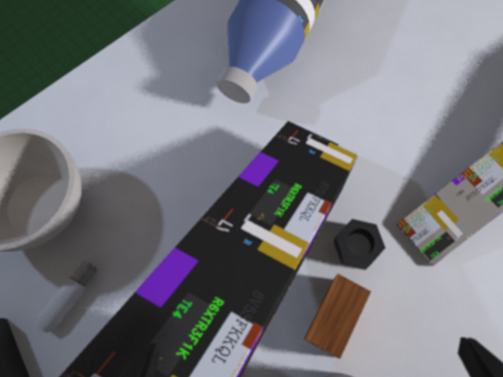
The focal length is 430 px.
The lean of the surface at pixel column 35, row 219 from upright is 90 deg.
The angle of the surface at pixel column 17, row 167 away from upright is 31 deg.
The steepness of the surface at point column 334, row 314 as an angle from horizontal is 0 deg.
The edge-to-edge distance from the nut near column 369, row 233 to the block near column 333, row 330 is 1.3 centimetres.
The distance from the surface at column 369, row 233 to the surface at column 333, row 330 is 7.6 centimetres.
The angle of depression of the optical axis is 70 deg.
